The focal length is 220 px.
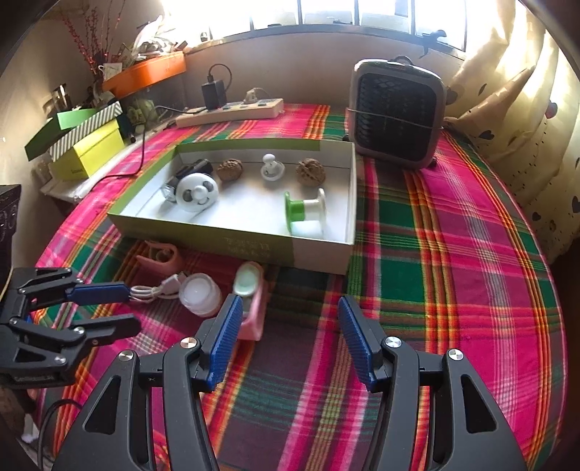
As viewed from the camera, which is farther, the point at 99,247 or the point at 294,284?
the point at 99,247

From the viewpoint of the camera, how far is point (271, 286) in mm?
158

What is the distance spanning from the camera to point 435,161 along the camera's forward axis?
252mm

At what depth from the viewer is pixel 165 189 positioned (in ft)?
0.723

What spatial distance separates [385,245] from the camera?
0.569ft

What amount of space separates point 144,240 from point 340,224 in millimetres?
197

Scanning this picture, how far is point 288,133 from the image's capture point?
0.334m

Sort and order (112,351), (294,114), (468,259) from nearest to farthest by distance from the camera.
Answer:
(112,351) < (468,259) < (294,114)

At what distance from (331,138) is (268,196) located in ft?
0.554

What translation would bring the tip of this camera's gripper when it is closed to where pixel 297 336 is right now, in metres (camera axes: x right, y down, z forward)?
(0.004, 0.023, 0.004)

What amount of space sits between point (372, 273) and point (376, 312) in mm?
32

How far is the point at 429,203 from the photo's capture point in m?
0.205

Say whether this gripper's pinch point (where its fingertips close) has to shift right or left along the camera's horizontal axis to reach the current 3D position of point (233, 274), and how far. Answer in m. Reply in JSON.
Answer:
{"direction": "left", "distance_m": 0.043}

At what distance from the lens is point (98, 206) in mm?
261

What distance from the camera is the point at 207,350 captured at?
72 millimetres

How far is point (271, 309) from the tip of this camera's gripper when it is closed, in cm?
2.3

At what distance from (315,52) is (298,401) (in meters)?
0.640

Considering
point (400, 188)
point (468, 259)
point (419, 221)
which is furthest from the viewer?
point (400, 188)

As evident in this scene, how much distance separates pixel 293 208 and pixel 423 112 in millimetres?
187

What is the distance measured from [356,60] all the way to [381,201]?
440mm

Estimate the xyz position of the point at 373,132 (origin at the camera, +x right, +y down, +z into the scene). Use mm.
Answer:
(103, -134, 232)

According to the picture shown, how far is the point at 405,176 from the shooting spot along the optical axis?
23.8 centimetres

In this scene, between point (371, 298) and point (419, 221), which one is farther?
point (419, 221)

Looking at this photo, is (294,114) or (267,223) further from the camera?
(294,114)

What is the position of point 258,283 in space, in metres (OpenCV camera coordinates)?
(-0.019, 0.025, 0.137)

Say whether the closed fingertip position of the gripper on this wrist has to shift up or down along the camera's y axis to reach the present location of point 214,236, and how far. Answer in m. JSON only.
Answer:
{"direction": "up", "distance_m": 0.042}

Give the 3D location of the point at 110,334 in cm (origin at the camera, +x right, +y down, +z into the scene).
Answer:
(-11.6, 5.9, 10.1)
